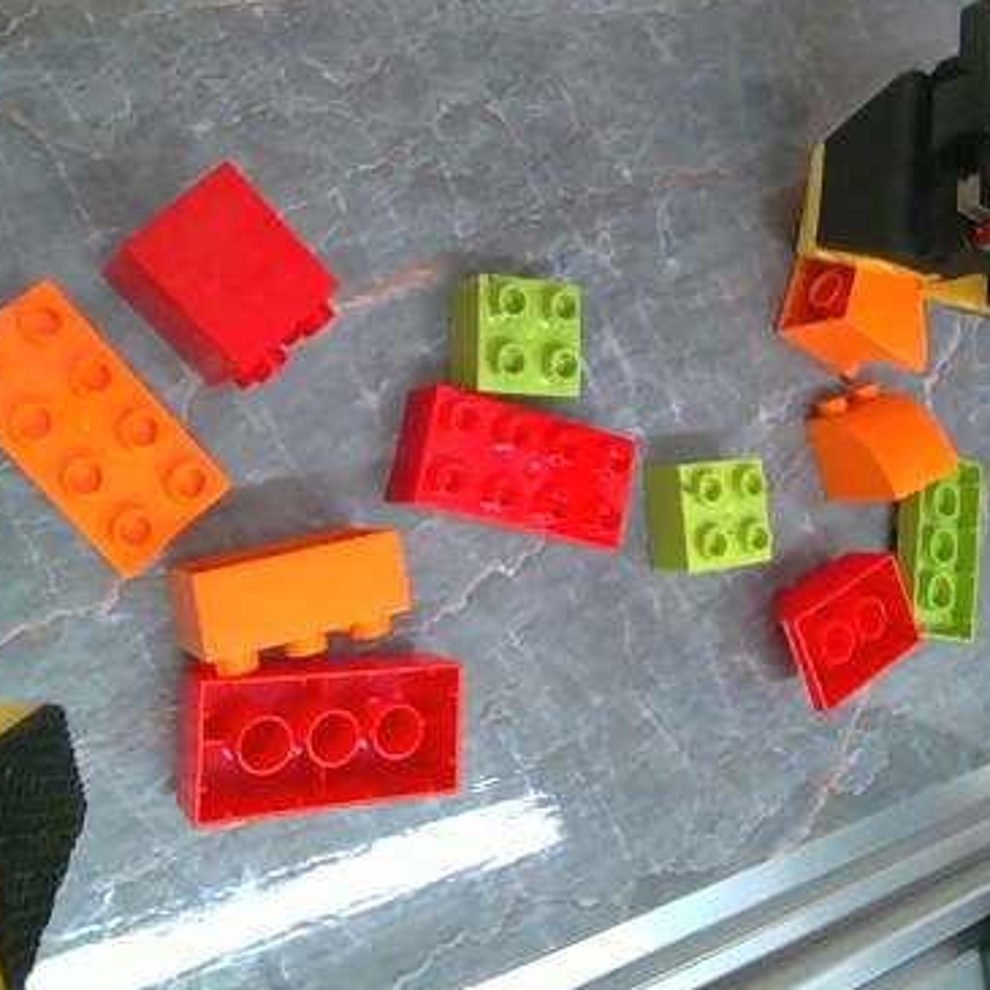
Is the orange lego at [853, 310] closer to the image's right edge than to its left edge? yes
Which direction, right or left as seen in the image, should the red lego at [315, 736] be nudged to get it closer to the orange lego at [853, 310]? right
